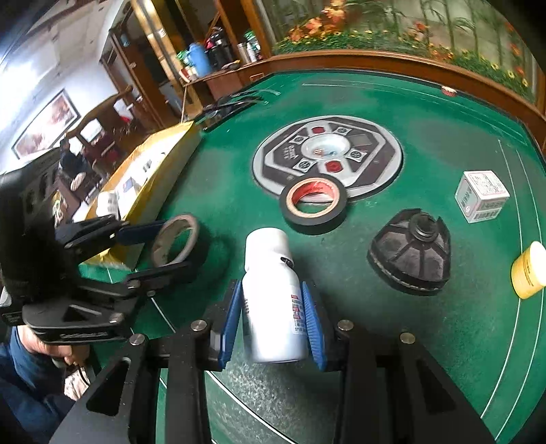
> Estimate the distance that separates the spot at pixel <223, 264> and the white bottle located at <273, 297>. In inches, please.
3.8
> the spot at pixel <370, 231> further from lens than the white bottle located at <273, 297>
yes
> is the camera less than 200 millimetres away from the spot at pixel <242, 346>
yes
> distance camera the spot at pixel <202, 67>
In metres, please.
1.320
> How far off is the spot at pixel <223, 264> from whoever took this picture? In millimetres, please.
185
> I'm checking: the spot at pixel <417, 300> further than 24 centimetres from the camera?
no
